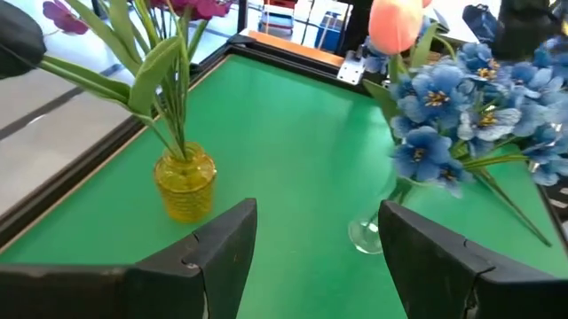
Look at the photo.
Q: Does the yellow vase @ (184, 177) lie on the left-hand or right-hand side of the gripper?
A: left
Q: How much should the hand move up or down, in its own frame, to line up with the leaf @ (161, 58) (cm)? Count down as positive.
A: -5.6
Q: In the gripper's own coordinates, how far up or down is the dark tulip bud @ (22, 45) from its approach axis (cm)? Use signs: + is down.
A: -6.1
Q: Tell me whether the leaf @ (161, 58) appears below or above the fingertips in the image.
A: Above.
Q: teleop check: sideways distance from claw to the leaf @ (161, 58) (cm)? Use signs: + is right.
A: -8.8
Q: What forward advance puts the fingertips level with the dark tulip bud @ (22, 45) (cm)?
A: 4.0
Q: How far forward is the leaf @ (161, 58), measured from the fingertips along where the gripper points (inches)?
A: 3.6
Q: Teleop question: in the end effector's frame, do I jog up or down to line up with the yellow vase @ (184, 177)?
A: down
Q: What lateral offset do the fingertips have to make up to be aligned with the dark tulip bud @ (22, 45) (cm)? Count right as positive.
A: -12.7
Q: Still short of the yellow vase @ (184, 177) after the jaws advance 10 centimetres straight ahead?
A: Yes.
